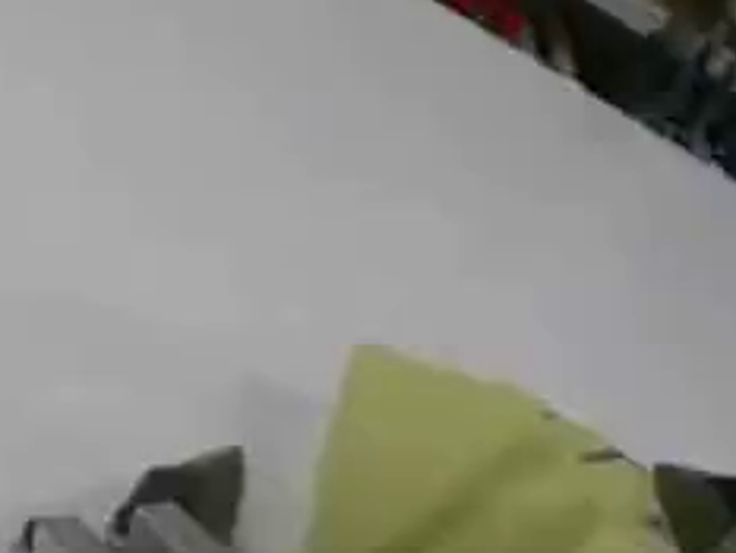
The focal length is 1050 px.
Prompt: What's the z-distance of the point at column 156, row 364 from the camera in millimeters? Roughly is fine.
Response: Somewhere near 247 millimetres.

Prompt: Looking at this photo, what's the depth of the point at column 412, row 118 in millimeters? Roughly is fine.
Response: That's 440 millimetres.

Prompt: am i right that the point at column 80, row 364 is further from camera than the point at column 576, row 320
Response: no

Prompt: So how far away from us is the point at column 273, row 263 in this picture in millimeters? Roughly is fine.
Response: It's about 306 millimetres away.

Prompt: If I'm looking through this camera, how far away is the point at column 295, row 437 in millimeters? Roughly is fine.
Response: Depth: 256 millimetres.

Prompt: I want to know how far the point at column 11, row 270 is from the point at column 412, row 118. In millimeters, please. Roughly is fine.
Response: I'd say 231 millimetres.

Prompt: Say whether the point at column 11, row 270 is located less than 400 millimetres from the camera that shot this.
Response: yes

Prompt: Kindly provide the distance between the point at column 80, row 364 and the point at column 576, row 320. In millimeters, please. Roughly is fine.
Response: About 208 millimetres apart.

